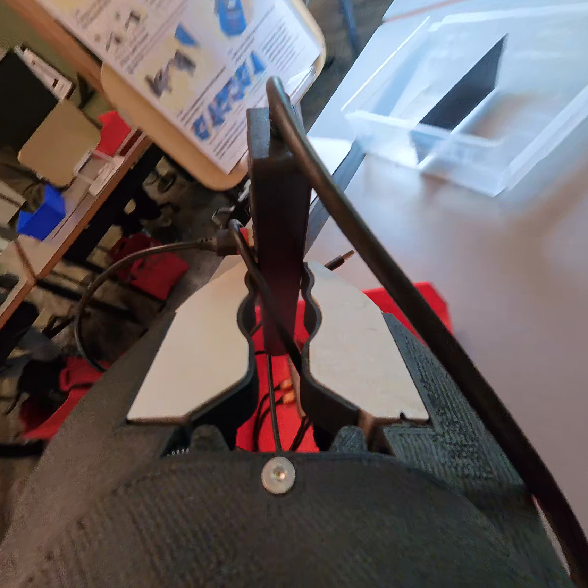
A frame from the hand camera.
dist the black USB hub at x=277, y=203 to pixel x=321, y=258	41.9 centimeters
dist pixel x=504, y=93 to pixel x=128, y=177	154.6 centimeters
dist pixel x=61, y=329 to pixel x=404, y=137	271.6 centimeters
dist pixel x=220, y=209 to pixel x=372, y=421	208.8 centimeters
